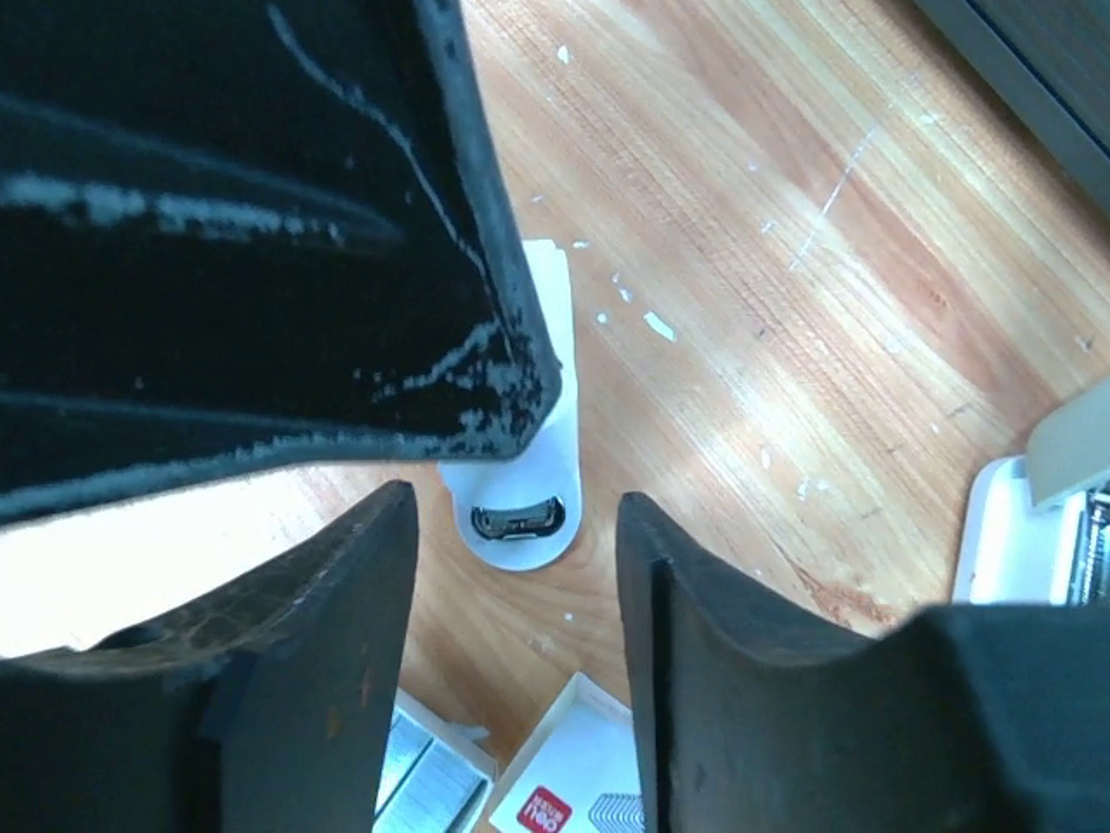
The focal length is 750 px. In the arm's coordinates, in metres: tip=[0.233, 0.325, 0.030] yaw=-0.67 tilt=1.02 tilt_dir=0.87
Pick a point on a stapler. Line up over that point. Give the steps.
Stapler: pixel (1100, 512)
Where the gripper would land: (514, 502)
Offset right in the picture ≈ 0.109 m
Offset up in the picture ≈ -0.003 m
Picture right, in the arm's axes = (cos(yaw), sin(yaw)) = (cos(-0.67), sin(-0.67)) = (0.784, -0.621)
Picture up, in the arm's axes = (-sin(yaw), cos(yaw)) = (0.621, 0.784)
Move = offset right × picture right + offset up × picture up = 0.109 × (0.784, -0.621) + (-0.003) × (0.621, 0.784) = (0.084, -0.070) m
Target = tip + move = (0.233, 0.325) + (0.084, -0.070) = (0.317, 0.255) m
Length of the move = √(0.084² + (-0.070)²) = 0.109 m
Lined up before the move (within 0.02 m)? 0.109 ≥ 0.02, so no
